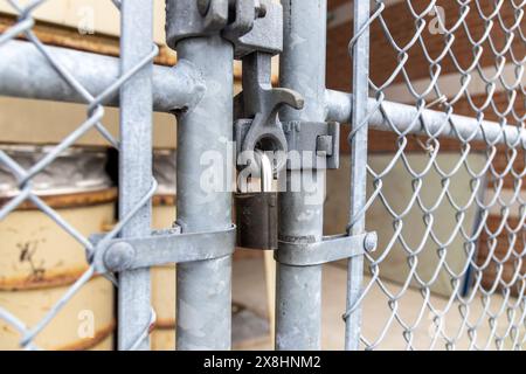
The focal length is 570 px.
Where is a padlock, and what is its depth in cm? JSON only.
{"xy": [258, 212], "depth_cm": 48.2}
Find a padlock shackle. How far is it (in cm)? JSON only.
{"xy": [265, 171], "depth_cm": 48.7}
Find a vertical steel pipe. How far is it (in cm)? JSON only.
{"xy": [202, 199], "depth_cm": 45.7}
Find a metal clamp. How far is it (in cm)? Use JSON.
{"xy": [161, 249], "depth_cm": 43.1}
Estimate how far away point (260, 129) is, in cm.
48.1
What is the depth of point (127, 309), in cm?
42.6
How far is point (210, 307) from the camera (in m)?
0.462
